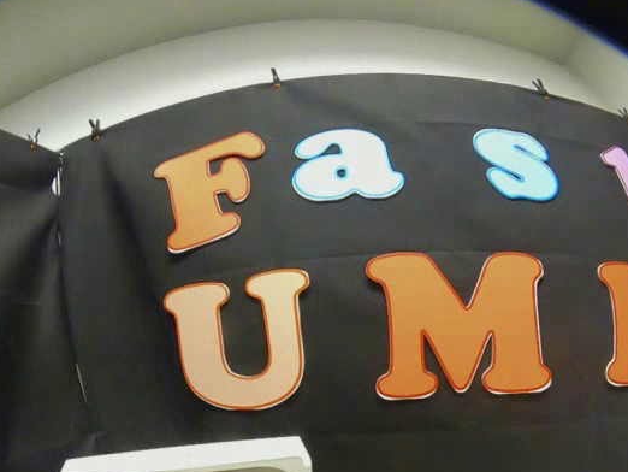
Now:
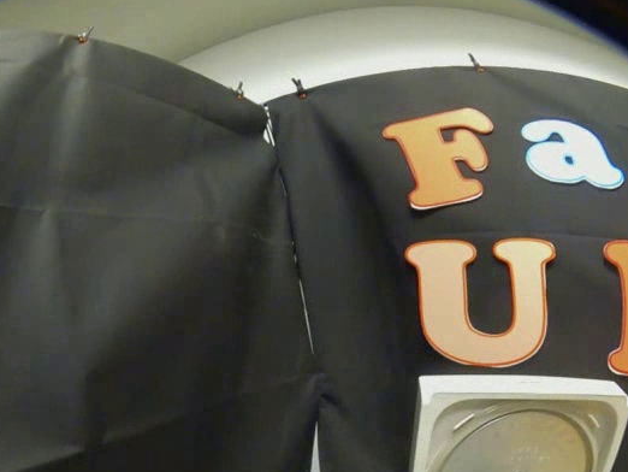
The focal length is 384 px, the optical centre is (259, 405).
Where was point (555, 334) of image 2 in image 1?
[315, 367]
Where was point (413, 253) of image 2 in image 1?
[170, 300]
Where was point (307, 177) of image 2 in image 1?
[80, 228]
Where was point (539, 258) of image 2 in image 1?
[292, 289]
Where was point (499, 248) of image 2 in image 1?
[251, 284]
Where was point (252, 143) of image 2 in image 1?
[34, 198]
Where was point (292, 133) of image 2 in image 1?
[78, 179]
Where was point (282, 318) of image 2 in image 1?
[48, 379]
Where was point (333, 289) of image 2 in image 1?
[100, 344]
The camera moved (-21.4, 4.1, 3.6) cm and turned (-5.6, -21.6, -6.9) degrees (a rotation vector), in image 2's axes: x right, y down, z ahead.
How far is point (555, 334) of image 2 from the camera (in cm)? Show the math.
Match in image 1: (315, 367)
Lens distortion: too large to triangulate
Depth by eye ≈ 59.2 cm
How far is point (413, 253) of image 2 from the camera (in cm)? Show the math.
Match in image 1: (170, 300)
Lens distortion: too large to triangulate
Depth by eye ≈ 80.1 cm
